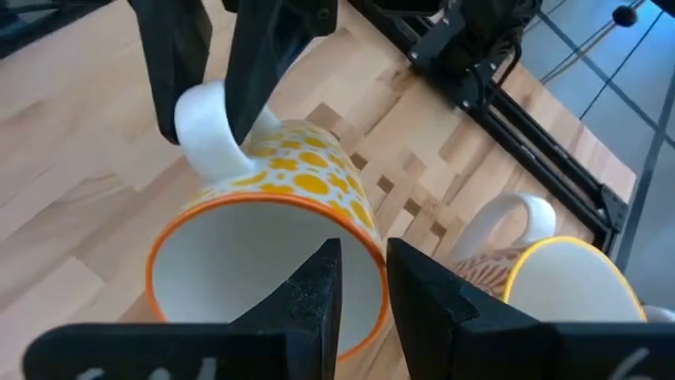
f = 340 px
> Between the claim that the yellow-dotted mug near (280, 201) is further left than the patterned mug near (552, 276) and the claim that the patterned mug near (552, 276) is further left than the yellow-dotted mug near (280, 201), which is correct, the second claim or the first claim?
the first claim
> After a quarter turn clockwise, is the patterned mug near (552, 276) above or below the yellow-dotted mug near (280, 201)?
below
